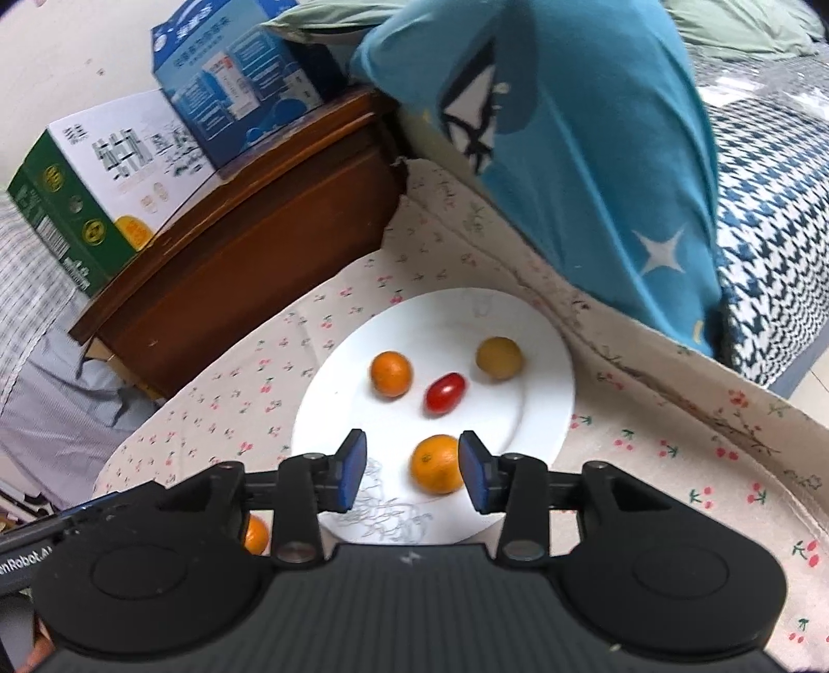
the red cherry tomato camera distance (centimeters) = 24
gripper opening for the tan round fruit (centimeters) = 3
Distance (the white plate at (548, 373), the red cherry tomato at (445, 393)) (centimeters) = 6
